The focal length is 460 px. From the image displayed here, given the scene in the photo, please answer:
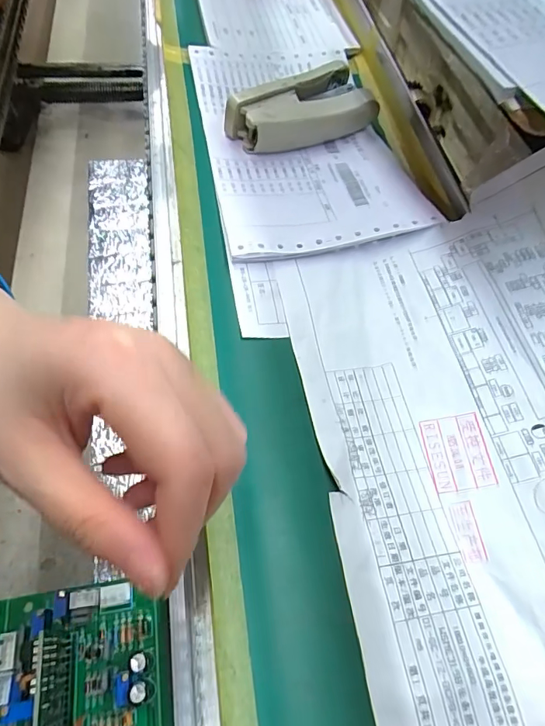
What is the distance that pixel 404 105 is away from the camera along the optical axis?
389 mm

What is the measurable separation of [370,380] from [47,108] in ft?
1.620

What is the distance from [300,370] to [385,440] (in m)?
0.057

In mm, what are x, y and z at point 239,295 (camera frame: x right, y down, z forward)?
(-19, -39, 268)

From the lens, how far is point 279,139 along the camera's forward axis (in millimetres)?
334

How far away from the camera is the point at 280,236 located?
0.289m

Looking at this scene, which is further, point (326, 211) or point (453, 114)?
point (453, 114)

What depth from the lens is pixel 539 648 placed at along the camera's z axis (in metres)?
0.186

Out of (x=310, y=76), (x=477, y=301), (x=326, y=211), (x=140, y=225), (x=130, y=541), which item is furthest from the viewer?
(x=140, y=225)

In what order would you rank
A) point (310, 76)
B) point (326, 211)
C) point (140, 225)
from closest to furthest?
1. point (326, 211)
2. point (310, 76)
3. point (140, 225)

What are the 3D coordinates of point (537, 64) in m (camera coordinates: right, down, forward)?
(0.113, -0.127, 0.194)

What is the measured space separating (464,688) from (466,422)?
11.3 centimetres

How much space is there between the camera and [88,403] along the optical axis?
0.123 metres

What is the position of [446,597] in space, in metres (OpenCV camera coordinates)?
(0.074, 0.101, 0.195)

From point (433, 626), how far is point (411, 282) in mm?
181

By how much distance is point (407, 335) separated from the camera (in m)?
0.259

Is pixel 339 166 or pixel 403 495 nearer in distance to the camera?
pixel 403 495

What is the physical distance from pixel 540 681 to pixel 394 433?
0.374ft

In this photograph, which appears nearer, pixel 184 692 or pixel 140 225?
pixel 184 692

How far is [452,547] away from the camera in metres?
0.207

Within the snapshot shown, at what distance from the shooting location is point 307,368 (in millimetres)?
248

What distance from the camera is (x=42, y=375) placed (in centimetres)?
12.8

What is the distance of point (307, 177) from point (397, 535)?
0.807 ft
